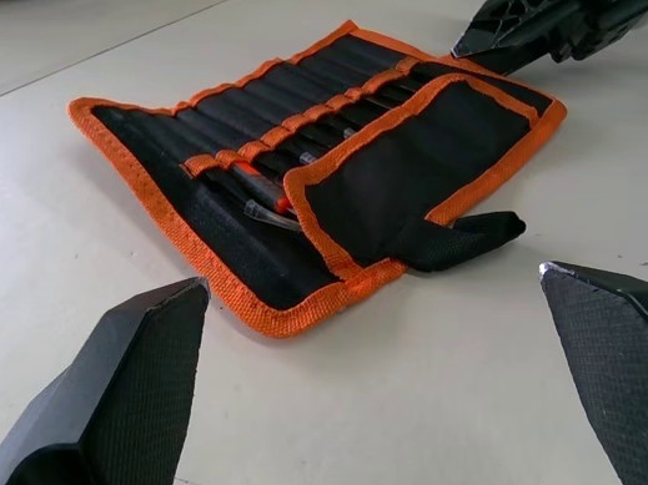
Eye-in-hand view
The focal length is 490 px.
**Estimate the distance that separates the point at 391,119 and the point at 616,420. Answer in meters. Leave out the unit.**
0.189

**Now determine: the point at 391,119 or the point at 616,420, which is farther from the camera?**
point at 391,119

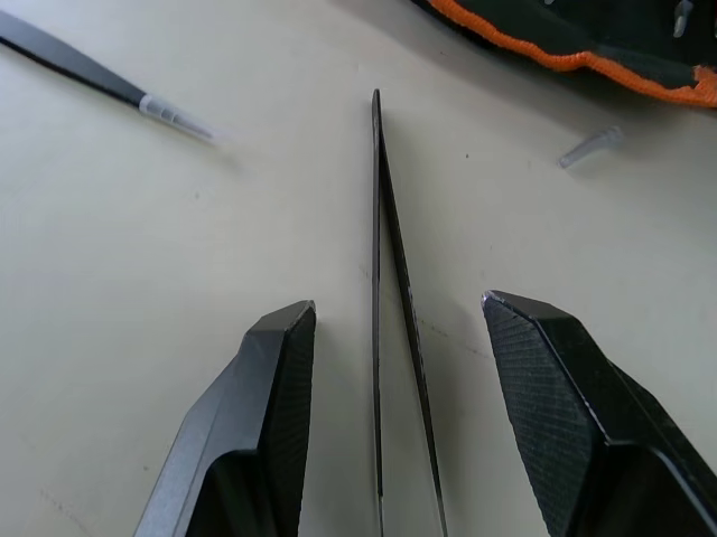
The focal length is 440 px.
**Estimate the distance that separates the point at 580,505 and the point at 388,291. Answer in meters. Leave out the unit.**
0.061

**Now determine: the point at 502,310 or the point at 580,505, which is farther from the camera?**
point at 502,310

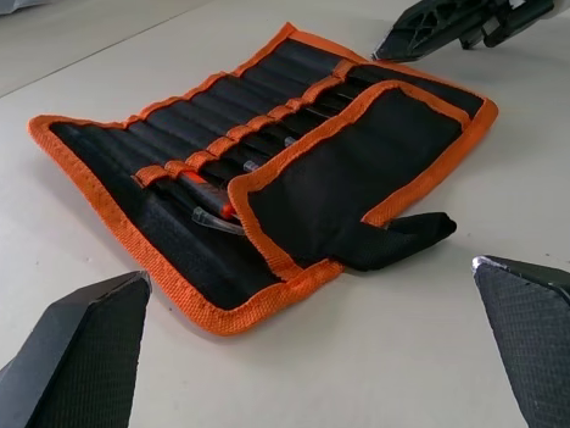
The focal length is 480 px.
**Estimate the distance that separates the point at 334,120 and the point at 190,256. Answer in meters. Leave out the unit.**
0.117

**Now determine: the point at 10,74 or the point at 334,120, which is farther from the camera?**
point at 10,74

